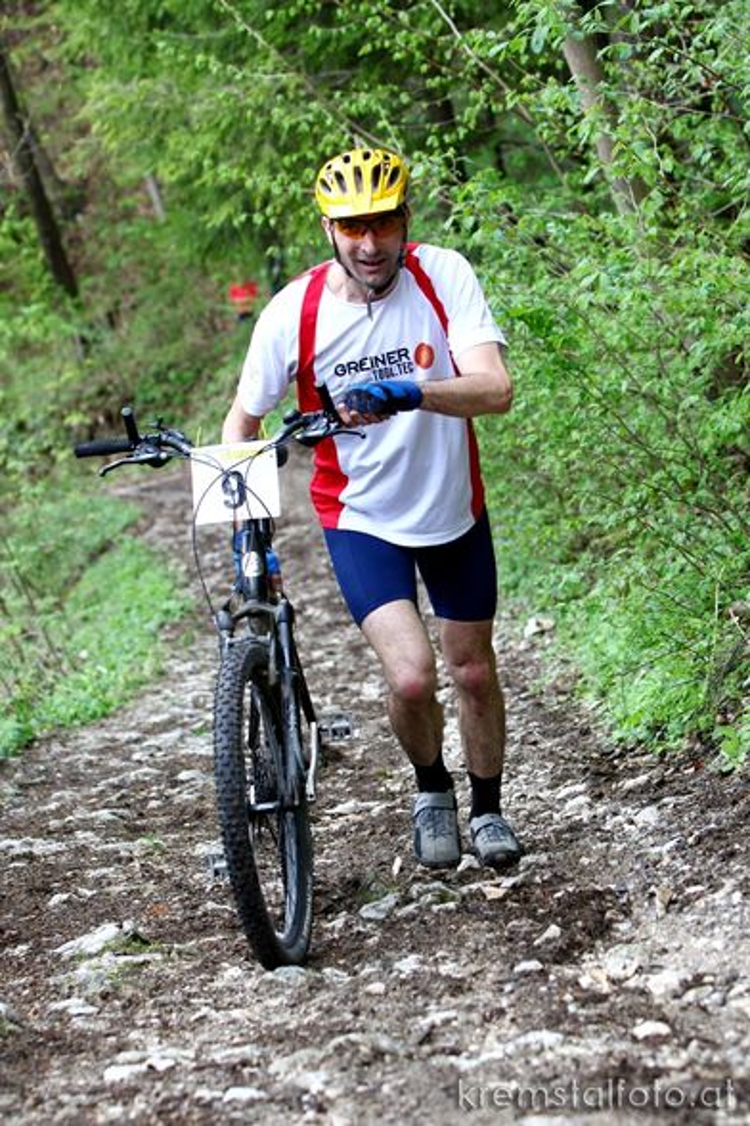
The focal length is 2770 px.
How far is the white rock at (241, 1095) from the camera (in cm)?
693.3
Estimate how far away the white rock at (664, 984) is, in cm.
783.6
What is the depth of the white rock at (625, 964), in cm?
830.2
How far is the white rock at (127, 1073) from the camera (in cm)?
742.0
